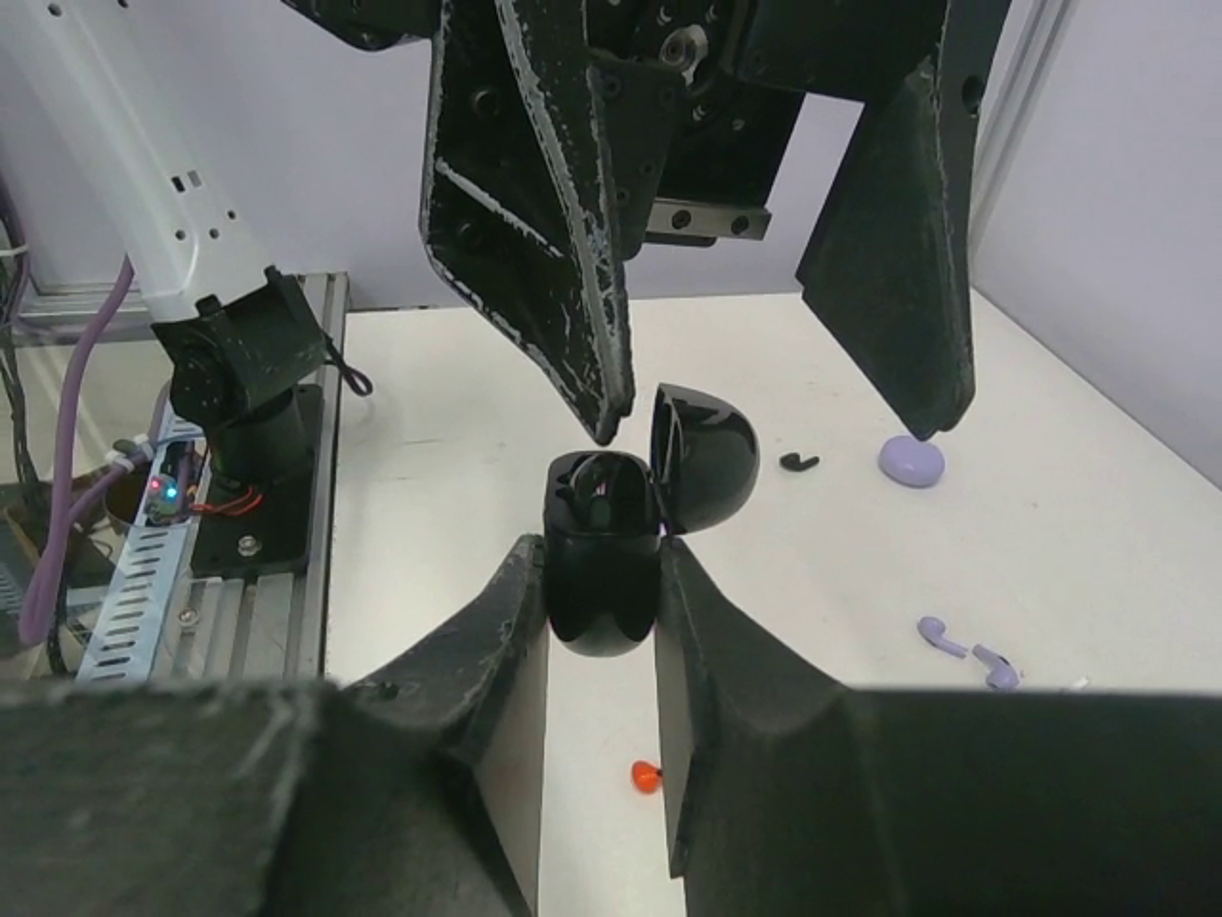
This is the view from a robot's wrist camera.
What's the minimum gripper opening that fits around the lid at (707,459)? 1.9 cm
Please tell me the depth of the red bud at (646,776) as seen from the camera. 37.9 cm
Could you tell me how far apart the table at (459,411) and the red bud at (646,776) really are? 33.8 cm
checking depth order, the lavender case at (911,459) or the lid at (707,459) nearer the camera? The lid
The black bud at (791,463) or the black case at (600,616): which one is nearer the camera? The black case
What distance is the table at (459,411) from the camera at? 60.9 cm
